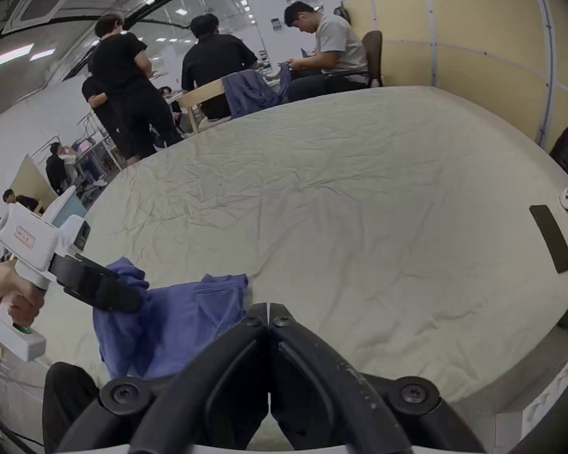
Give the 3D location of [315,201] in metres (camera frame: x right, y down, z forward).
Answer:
(0.062, -0.050, 0.405)

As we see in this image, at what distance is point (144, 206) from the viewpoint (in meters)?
0.60

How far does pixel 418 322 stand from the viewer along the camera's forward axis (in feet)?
0.70

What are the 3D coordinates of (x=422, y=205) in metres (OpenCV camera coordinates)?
(0.250, -0.035, 0.325)

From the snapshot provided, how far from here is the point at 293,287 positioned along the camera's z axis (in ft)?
0.98

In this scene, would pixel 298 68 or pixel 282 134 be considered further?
pixel 298 68

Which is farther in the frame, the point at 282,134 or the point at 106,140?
the point at 106,140

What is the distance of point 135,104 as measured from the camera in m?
1.01

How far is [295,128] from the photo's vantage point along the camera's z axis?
26.59 inches

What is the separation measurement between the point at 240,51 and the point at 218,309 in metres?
1.48

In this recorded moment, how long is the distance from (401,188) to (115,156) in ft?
15.76

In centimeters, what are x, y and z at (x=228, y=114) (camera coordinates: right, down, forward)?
(-36.8, -76.2, 124.4)

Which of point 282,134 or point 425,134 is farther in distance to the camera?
point 282,134

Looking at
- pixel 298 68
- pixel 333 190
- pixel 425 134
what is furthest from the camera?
pixel 298 68

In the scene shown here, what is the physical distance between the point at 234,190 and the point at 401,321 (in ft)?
1.47

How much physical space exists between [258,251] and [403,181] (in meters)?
0.32

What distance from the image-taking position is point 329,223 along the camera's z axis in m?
0.36

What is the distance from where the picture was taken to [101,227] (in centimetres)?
61.0

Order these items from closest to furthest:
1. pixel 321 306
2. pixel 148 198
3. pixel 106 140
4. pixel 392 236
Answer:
pixel 321 306 → pixel 392 236 → pixel 148 198 → pixel 106 140

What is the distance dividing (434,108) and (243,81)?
1.03m

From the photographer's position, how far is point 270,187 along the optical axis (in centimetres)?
47.5

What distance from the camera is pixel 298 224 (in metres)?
0.38

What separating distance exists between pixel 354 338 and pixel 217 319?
16.8cm
